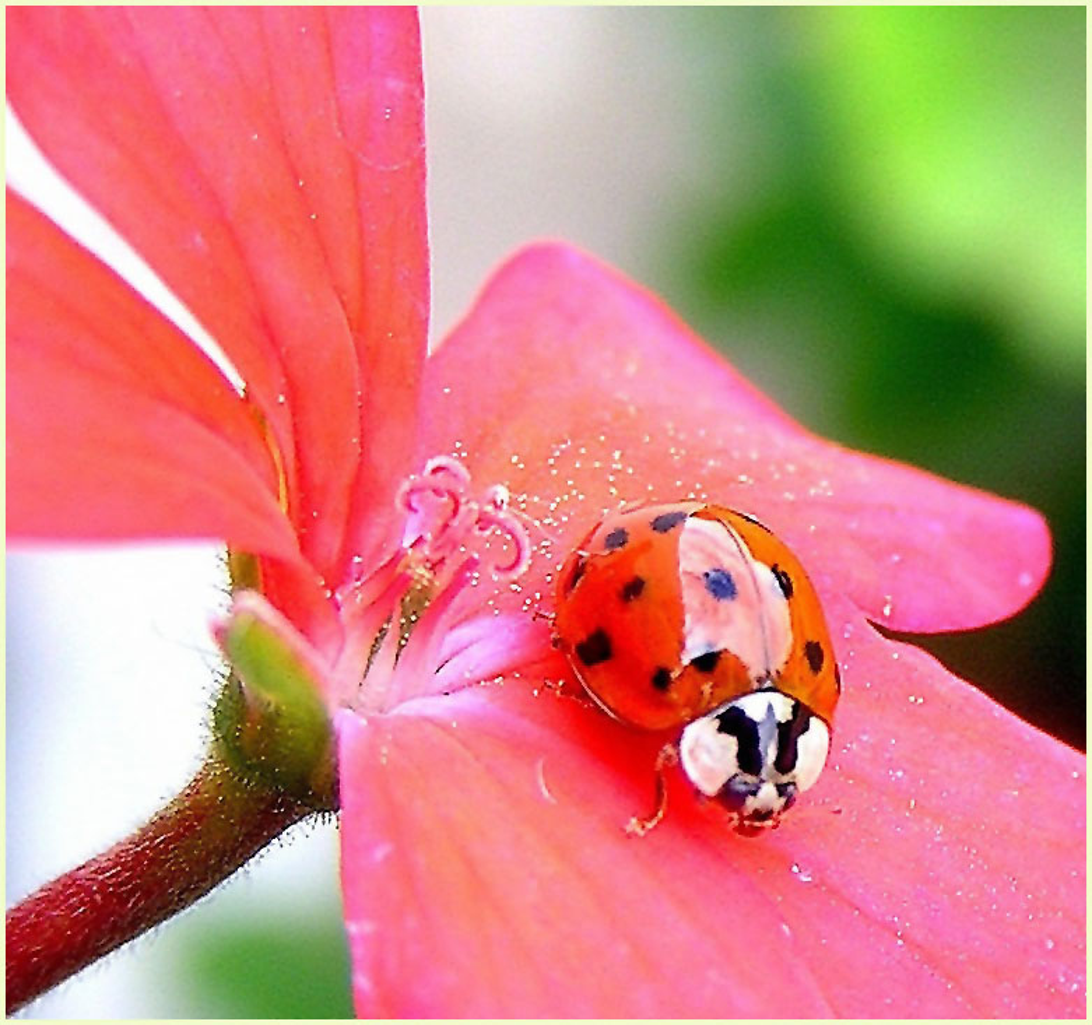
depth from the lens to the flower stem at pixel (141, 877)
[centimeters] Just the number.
5.1
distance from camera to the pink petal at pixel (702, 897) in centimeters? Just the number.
4.7
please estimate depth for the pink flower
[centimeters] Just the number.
5.5
